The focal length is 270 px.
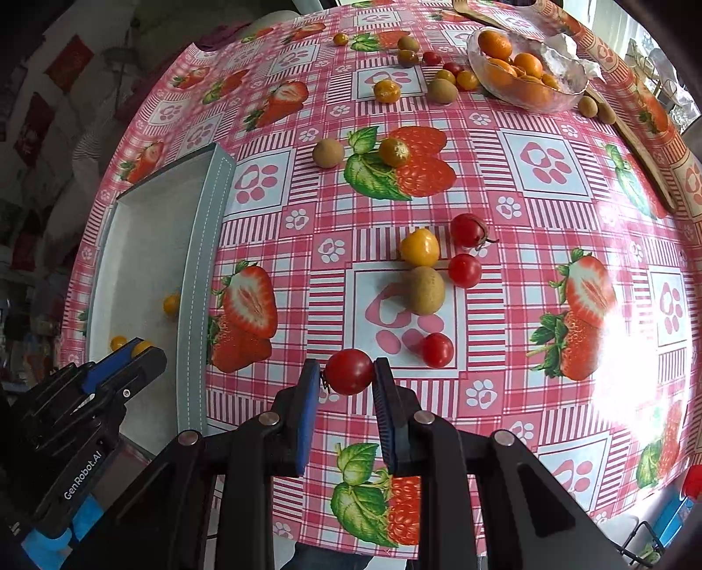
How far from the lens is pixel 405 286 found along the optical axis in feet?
0.542

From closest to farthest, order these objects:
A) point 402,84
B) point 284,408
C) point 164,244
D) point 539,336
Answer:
1. point 284,408
2. point 539,336
3. point 402,84
4. point 164,244

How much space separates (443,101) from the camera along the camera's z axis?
17.8 centimetres

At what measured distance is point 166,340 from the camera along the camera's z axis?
210 millimetres

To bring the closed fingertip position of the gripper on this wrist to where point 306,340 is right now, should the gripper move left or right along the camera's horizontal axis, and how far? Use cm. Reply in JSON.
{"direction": "left", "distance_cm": 2.6}

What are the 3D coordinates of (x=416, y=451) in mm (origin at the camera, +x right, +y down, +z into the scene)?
(21, 44, 67)

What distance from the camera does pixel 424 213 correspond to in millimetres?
171

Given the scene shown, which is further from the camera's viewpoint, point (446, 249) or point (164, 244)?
point (164, 244)

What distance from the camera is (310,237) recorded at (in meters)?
0.191

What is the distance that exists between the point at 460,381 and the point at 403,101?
239mm

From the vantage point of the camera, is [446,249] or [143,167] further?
[143,167]

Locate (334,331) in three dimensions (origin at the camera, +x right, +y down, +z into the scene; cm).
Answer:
(-0.6, 2.1, 17.2)

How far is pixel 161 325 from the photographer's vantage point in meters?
0.215

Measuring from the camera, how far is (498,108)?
0.556 feet

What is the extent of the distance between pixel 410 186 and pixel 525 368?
145 mm

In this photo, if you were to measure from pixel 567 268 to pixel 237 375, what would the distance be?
24.8 centimetres

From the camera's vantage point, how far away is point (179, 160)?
220mm

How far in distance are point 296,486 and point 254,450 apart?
13.3cm

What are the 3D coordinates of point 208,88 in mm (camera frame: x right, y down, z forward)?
(-239, -372, 320)

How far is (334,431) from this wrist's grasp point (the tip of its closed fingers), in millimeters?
57

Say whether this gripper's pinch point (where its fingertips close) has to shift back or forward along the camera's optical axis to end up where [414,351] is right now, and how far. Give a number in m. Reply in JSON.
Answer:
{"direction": "forward", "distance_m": 0.027}

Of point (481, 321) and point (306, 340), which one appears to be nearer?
point (481, 321)

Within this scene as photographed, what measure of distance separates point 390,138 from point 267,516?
213mm

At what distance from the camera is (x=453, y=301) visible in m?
0.155

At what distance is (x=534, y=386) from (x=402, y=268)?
0.376 ft

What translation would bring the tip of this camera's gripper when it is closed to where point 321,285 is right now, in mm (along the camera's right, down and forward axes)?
(-16, -46, 52)

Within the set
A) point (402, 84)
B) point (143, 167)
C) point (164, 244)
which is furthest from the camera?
point (143, 167)
